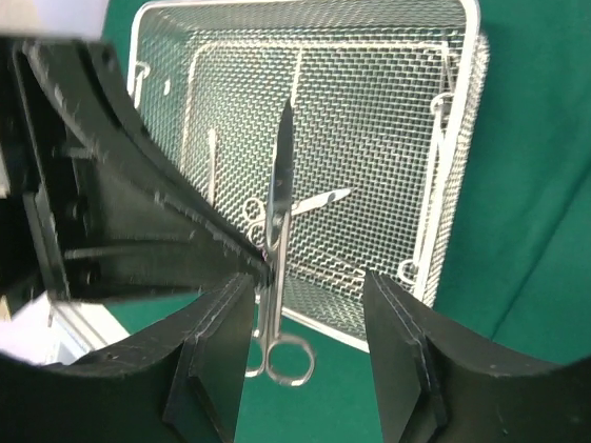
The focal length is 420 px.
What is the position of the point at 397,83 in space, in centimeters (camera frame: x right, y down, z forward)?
(8.3, -11.2, 33.3)

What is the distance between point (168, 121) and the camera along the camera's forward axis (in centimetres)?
48.5

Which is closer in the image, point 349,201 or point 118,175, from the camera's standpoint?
point 118,175

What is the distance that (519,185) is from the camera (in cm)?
28.8

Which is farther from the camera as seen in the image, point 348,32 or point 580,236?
point 348,32

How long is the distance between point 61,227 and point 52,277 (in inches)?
0.82

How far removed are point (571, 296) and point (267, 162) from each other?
284 millimetres

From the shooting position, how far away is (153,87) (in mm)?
464

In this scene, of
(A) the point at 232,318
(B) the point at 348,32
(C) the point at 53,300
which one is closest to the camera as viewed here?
(A) the point at 232,318

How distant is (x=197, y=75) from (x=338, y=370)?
13.88 inches

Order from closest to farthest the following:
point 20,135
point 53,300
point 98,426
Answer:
point 98,426 → point 20,135 → point 53,300

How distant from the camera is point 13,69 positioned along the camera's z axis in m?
0.13

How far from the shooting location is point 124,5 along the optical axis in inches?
21.77

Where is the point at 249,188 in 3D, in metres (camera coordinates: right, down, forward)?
(-0.048, -0.034, 0.437)

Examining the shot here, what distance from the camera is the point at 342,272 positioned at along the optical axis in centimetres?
37.3

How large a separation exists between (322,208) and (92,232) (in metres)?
0.24

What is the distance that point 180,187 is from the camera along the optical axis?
0.559 feet

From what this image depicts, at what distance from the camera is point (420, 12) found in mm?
285

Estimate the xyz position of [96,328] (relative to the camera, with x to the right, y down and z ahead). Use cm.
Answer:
(-31.0, 16.8, 65.0)

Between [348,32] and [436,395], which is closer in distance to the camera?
[436,395]

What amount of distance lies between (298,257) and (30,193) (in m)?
0.28

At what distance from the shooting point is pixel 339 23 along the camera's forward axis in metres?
0.35

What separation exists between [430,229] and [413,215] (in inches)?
3.05
